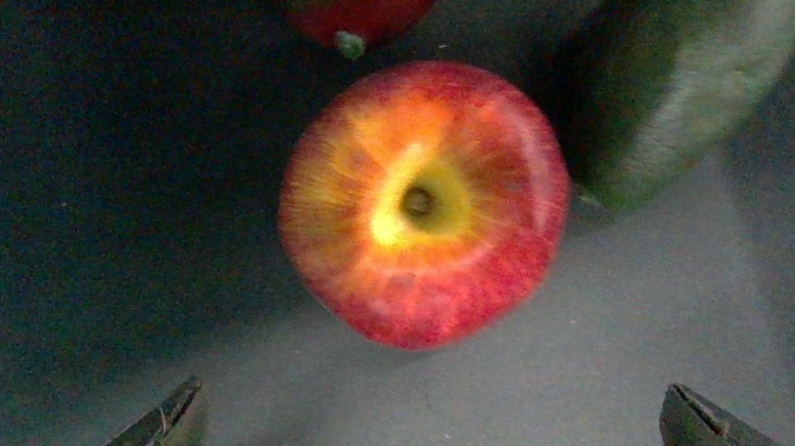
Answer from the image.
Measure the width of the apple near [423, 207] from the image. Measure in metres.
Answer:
0.069
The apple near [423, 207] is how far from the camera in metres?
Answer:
0.130
